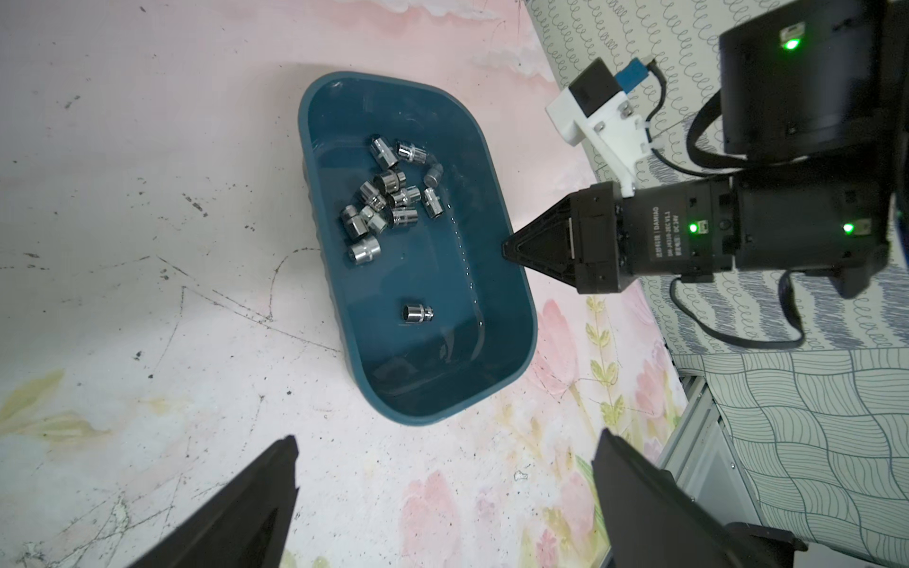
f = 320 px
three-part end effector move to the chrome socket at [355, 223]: 3.1 inches to the left / 0.1 inches up / 7.7 inches forward
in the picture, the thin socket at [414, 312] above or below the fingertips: Above
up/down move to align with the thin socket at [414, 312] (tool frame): 2.6 inches down
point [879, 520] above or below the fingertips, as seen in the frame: Below
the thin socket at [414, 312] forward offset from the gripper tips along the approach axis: 7.0 inches
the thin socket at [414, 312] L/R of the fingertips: Left
